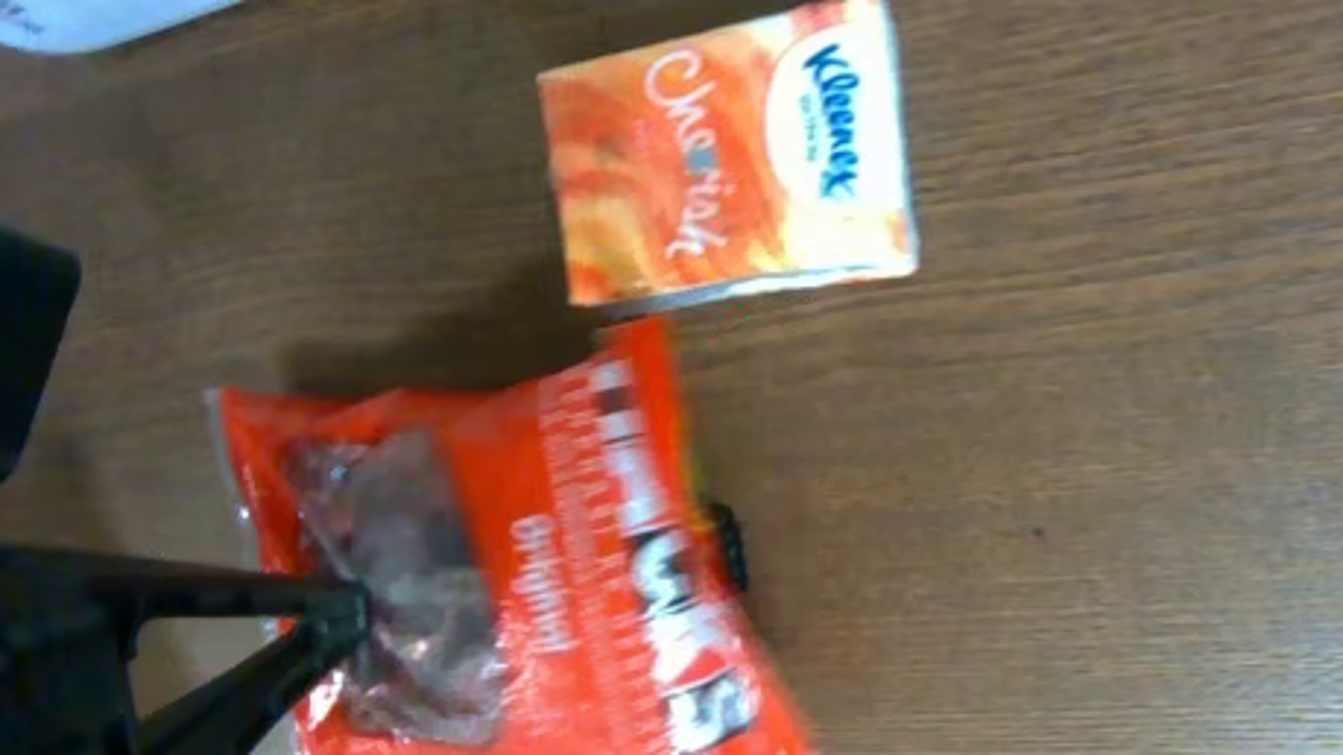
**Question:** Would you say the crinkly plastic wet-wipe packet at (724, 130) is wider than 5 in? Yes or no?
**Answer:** no

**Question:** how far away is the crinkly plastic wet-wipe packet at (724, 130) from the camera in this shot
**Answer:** ~7.6 in

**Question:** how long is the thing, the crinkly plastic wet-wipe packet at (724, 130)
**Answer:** ~3.0 in

